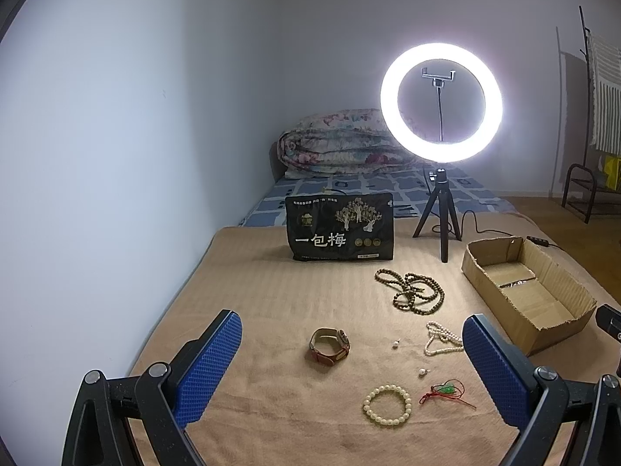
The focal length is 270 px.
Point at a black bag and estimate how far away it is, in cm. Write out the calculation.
Pixel: (327, 227)
Edge pixels: (287, 228), (393, 225)
Span in pixels = √((393 − 287)² + (228 − 225)²) = 106 px
Real span ≈ 22.9 cm
Distance from the camera = focal length × real span ÷ span in pixels = 270 × 22.9 ÷ 106 = 58.3 cm
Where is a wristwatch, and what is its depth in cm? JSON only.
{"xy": [337, 335], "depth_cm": 38.0}
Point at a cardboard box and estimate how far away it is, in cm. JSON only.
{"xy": [538, 302], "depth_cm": 40.0}
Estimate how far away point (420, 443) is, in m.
0.23
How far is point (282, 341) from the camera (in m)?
0.39
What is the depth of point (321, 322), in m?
0.42
